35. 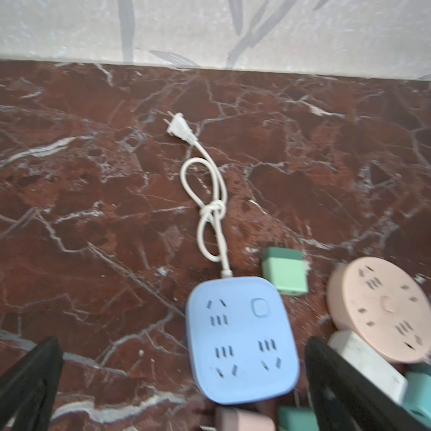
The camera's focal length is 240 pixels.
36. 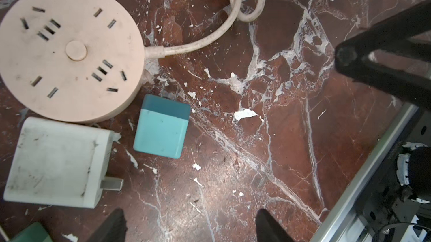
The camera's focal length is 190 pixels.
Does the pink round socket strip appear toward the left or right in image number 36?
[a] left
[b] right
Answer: a
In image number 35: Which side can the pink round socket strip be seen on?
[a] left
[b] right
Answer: b
